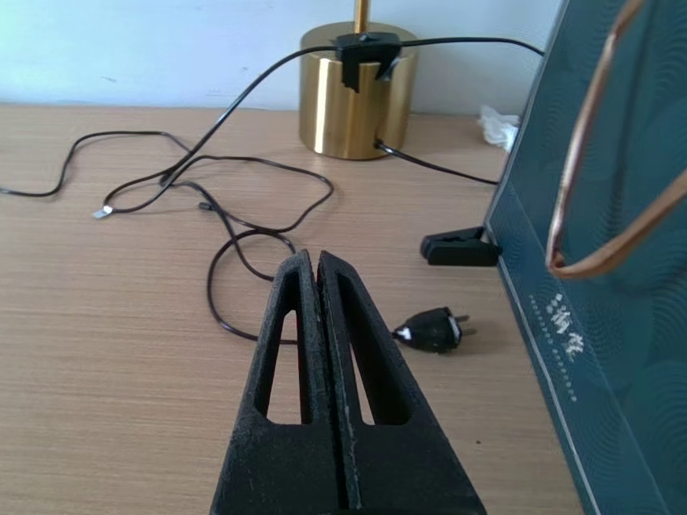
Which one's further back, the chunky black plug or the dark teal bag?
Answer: the chunky black plug
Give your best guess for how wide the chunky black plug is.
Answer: 41 mm
